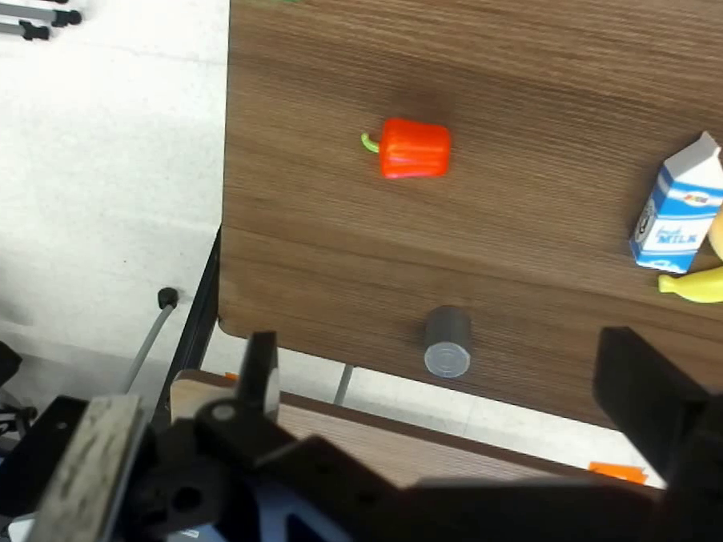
Q: Give the true size of the milk carton along its longest axis.
A: 10.4 centimeters
Q: Q: distance between the milk carton at 691,186 and the orange pepper at 414,149?
A: 20.3 centimeters
